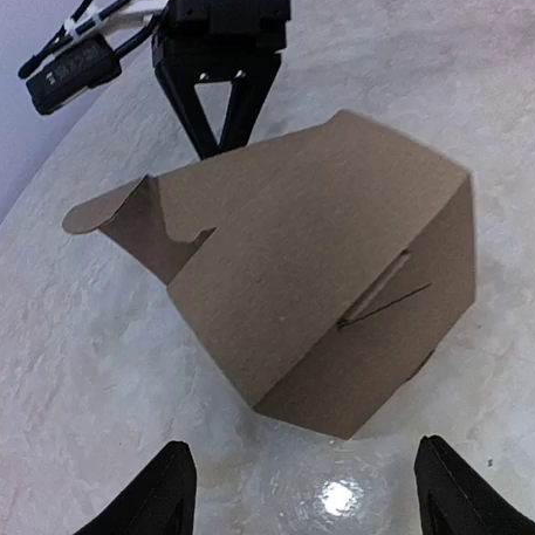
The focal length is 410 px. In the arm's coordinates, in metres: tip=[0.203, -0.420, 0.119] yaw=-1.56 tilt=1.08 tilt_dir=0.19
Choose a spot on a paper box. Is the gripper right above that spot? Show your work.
Paper box: pixel (309, 290)
Where the gripper would land: (378, 476)
Error right in the image: about 0.002 m
Error up in the image: about 0.050 m
Image right, in the arm's axes = (cos(yaw), sin(yaw)) = (cos(-1.56), sin(-1.56)) = (0.011, -1.000)
Image up, in the arm's axes = (-sin(yaw), cos(yaw)) = (1.000, 0.011)
Move = error right * image right + error up * image up = 0.002 * (0.011, -1.000) + 0.050 * (1.000, 0.011) = (0.050, -0.001) m
Target = tip + move = (0.203, -0.420) + (0.050, -0.001) = (0.253, -0.421) m
Length of the move = sqrt(0.050^2 + (-0.001)^2) = 0.050 m
Lined up (within 0.02 m)? 0.050 >= 0.02, so no
